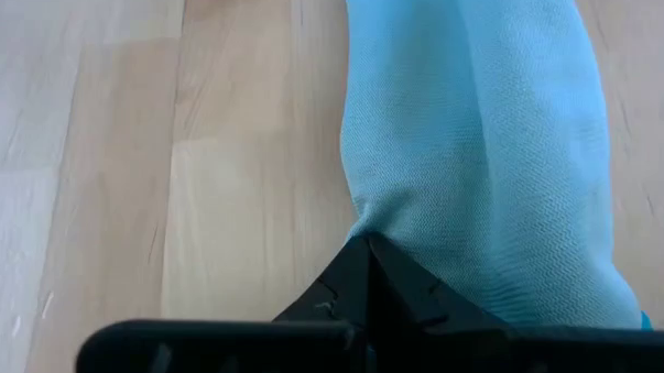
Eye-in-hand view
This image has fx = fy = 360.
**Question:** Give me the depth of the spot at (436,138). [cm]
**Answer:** 10.7 cm

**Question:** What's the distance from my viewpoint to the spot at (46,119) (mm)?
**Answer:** 140 mm

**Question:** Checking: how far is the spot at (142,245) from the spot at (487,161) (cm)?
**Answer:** 11.5 cm

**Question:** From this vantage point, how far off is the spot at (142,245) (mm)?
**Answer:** 122 mm

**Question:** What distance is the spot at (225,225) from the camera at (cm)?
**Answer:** 12.1 cm

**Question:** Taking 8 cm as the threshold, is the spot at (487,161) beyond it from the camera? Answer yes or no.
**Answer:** yes

